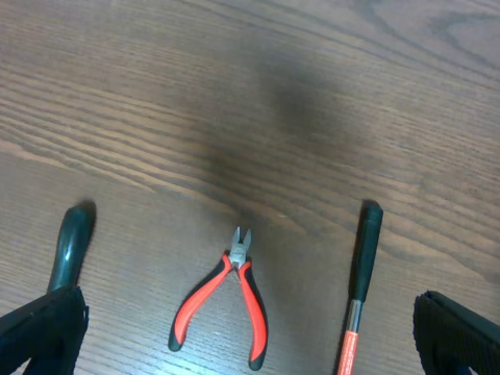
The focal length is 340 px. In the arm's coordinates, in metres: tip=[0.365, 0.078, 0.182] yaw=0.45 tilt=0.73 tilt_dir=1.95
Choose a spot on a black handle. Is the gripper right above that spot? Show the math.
Black handle: pixel (78, 220)
Spot straight below the gripper: (235, 291)
Offset right in the image: about -0.126 m
Offset up in the image: about 0.053 m
Image right, in the arm's axes = (cos(yaw), sin(yaw)) = (cos(0.45), sin(0.45)) = (0.900, 0.435)
Image up, in the arm's axes = (-sin(yaw), cos(yaw)) = (-0.435, 0.900)
Move = offset right * image right + offset up * image up = -0.126 * (0.900, 0.435) + 0.053 * (-0.435, 0.900) = (-0.136, -0.007) m
Goal = tip + move = (0.365, 0.078) + (-0.136, -0.007) = (0.229, 0.071) m
Length of the move = sqrt((-0.136)^2 + (-0.007)^2) = 0.136 m
Lined up (within 0.02 m)? 0.136 >= 0.02, so no
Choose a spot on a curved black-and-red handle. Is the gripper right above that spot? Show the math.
Curved black-and-red handle: pixel (203, 290)
Spot straight below the gripper: (235, 291)
Offset right in the image: about -0.026 m
Offset up in the image: about 0.001 m
Image right, in the arm's axes = (cos(yaw), sin(yaw)) = (cos(0.45), sin(0.45)) = (0.900, 0.435)
Image up, in the arm's axes = (-sin(yaw), cos(yaw)) = (-0.435, 0.900)
Move = offset right * image right + offset up * image up = -0.026 * (0.900, 0.435) + 0.001 * (-0.435, 0.900) = (-0.024, -0.010) m
Goal = tip + move = (0.365, 0.078) + (-0.024, -0.010) = (0.341, 0.068) m
Length of the move = sqrt((-0.024)^2 + (-0.010)^2) = 0.026 m
Lined up (within 0.02 m)? 0.026 >= 0.02, so no
